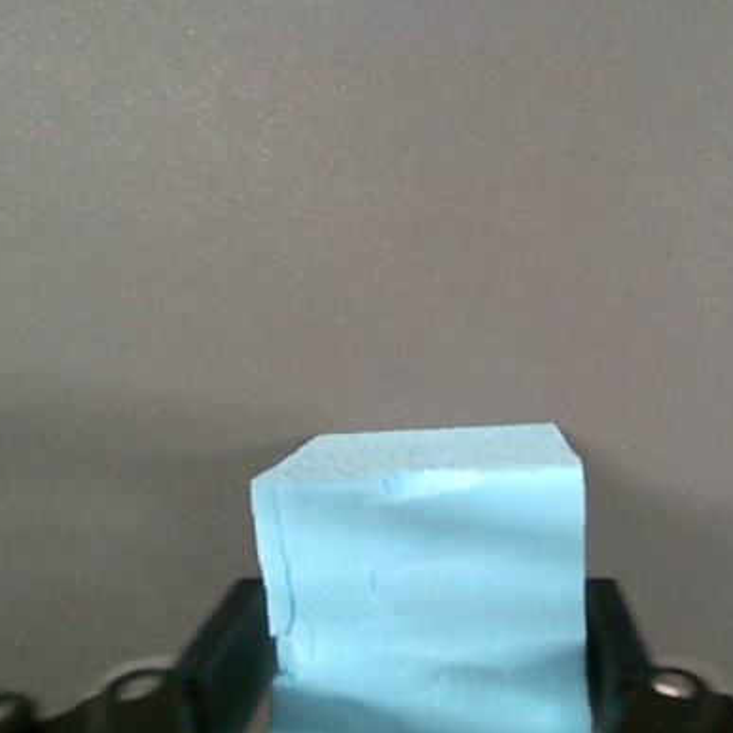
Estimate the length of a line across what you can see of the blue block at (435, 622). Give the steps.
Real size: about 5.7 cm
Edges: (272, 630), (584, 616)
Size in pixels = sqrt((584 - 272)^2 + (630 - 616)^2) = 312 px
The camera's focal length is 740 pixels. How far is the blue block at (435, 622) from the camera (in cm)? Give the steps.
Depth = focal length * real size / size in pixels = 740 * 5.7 / 312 = 13.5 cm
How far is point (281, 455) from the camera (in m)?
0.18
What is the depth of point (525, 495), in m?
0.13
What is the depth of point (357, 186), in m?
0.18
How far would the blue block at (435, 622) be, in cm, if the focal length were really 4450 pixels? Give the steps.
Depth = focal length * real size / size in pixels = 4450 * 5.7 / 312 = 81.3 cm
